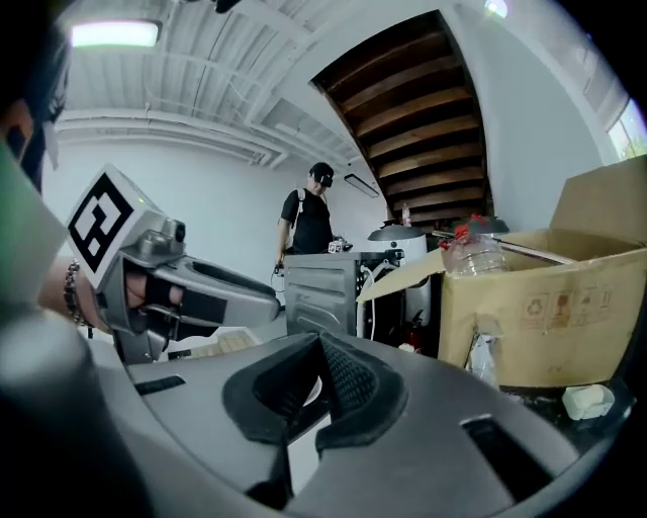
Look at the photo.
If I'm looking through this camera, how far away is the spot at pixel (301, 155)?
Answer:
2066mm
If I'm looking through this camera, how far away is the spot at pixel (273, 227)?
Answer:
2186mm
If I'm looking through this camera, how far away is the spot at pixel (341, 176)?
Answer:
2638mm
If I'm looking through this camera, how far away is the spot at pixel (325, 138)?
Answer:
1899mm
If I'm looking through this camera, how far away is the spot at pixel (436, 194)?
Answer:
1577mm
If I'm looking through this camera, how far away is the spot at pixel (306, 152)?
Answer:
2049mm
